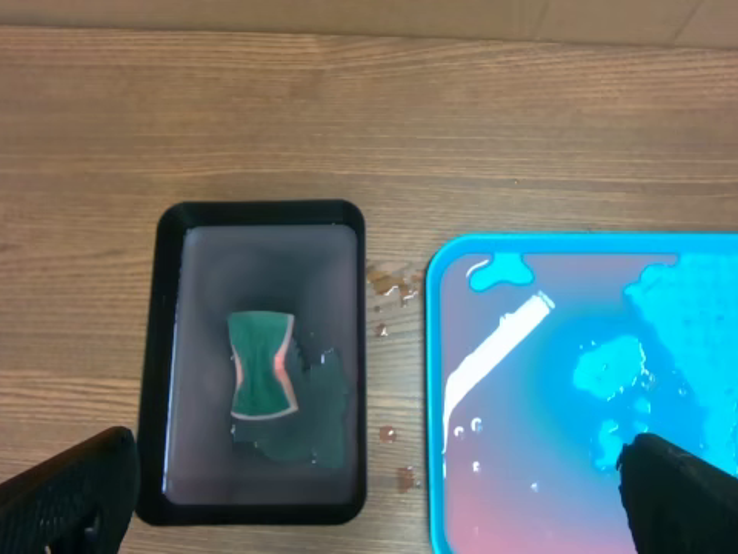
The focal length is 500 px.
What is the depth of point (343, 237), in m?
0.483
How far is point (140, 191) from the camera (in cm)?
49.7
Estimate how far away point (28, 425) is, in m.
0.442
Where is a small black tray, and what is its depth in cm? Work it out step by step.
Position in the image: (234, 245)
Endpoints: (252, 203), (252, 522)
Size in the image = 522 - 203 = 319 px
Real size: about 28.2 cm
Depth = focal length * real size / size in the image = 500 * 28.2 / 319 = 44.2 cm
